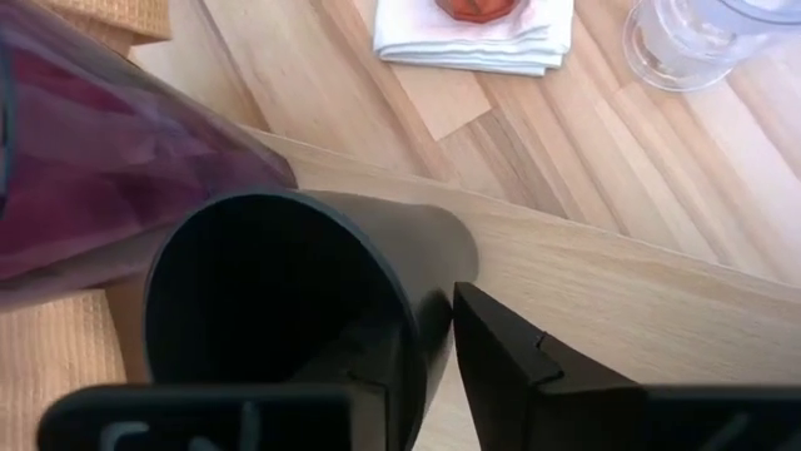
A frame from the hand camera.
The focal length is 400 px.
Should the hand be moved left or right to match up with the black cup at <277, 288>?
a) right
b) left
b
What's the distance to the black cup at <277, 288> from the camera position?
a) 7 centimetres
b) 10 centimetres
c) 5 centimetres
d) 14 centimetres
d
